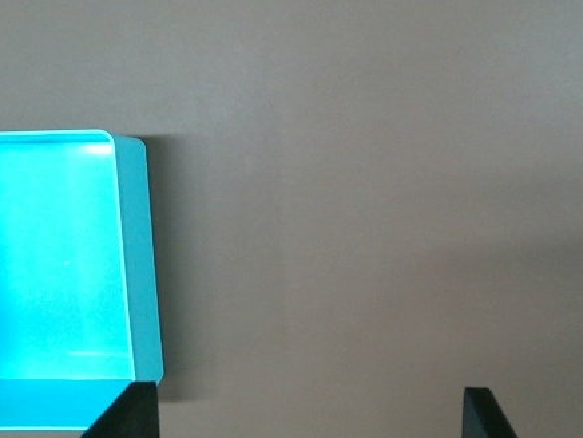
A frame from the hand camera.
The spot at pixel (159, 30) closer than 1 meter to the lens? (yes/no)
Yes
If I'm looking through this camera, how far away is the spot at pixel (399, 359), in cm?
62.8
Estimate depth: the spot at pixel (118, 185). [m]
0.545
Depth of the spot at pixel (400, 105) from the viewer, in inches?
22.9
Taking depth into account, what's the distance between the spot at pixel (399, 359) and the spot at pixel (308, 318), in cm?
12.3
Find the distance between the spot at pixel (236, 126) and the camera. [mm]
609
